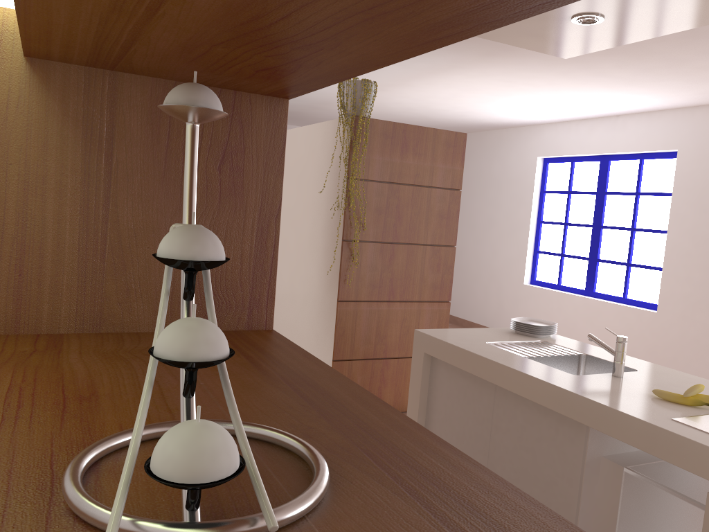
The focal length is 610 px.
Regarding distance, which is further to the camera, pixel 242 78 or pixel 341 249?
pixel 341 249

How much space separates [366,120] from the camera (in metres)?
3.96

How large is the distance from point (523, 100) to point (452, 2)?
5.55m

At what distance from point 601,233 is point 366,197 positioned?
3.21 metres

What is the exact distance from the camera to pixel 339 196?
405 cm

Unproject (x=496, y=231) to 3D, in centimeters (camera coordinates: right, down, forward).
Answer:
(172, -42, 742)

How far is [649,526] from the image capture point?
2.15 m

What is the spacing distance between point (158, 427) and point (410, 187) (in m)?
3.88

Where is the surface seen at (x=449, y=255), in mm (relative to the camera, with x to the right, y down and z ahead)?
(673, -76, 4374)

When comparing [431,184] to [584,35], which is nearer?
[584,35]

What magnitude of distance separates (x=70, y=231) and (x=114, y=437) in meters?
0.33

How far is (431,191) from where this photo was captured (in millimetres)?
4245

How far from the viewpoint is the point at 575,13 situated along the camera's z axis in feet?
9.01

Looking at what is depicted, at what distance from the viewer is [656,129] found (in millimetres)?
5514

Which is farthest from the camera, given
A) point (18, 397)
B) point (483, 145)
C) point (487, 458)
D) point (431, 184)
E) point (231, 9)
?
point (483, 145)

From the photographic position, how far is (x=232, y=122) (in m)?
0.67

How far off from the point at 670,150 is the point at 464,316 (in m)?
3.31

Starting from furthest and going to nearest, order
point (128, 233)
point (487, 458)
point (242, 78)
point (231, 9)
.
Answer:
point (487, 458) > point (128, 233) > point (242, 78) > point (231, 9)

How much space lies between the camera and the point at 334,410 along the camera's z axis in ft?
1.48

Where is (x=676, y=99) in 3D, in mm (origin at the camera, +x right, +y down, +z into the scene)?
(2611, -1349, 4974)

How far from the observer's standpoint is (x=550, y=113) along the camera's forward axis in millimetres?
6063

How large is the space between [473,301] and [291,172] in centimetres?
375

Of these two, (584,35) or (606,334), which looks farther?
(606,334)
